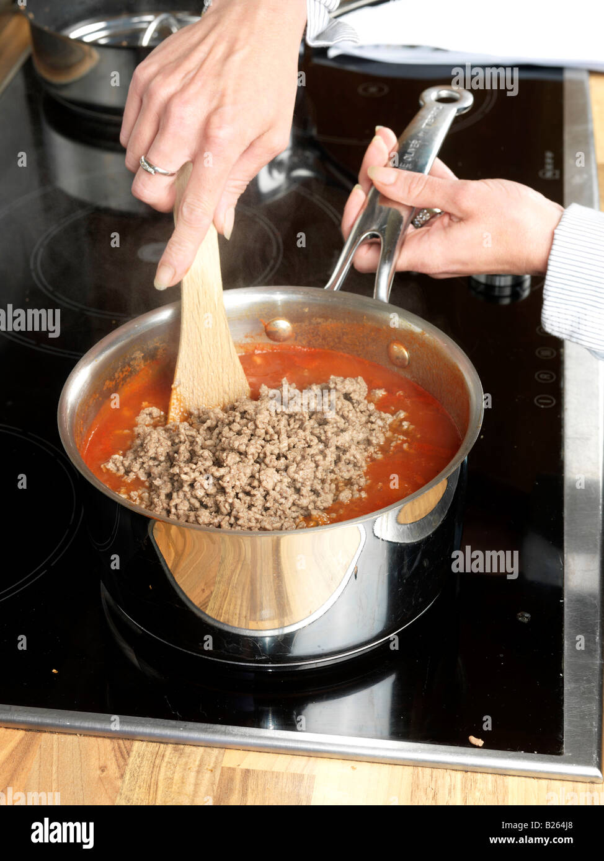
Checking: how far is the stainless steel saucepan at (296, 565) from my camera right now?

60.6 cm

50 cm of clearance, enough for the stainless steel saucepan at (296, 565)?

Yep

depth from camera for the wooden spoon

71.9 cm

